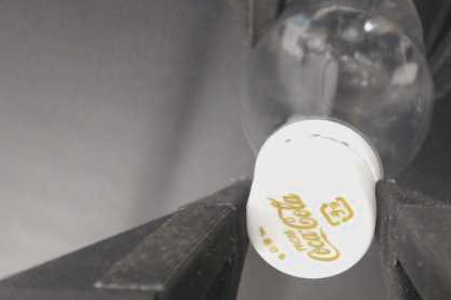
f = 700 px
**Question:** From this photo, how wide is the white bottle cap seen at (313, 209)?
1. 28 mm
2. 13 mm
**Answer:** 1. 28 mm

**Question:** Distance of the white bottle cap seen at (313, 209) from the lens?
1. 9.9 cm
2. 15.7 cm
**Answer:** 2. 15.7 cm

